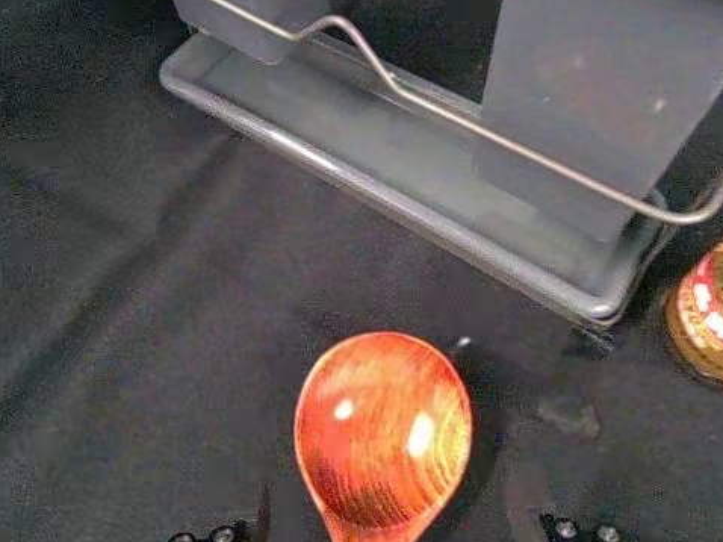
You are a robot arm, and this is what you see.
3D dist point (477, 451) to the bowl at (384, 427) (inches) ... 1.7
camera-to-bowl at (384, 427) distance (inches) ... 8.3
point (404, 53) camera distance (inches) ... 12.3
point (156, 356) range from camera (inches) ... 9.9
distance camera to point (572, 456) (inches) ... 8.9
